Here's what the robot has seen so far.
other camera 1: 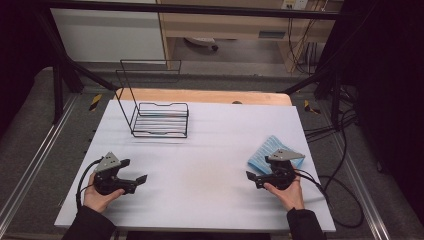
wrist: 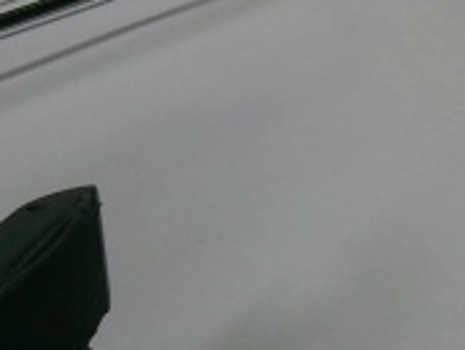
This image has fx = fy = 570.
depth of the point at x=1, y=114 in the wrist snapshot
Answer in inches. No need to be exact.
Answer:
8 inches.
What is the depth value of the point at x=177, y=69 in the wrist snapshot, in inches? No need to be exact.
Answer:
8 inches.
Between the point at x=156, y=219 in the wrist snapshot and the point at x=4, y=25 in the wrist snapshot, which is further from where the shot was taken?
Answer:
The point at x=4, y=25 in the wrist snapshot.
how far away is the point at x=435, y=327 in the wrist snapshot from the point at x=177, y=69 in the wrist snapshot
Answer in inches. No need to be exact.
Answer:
5 inches.
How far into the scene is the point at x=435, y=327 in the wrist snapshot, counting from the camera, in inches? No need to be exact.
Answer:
6 inches.
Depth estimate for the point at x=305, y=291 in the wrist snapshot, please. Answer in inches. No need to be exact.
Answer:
6 inches.
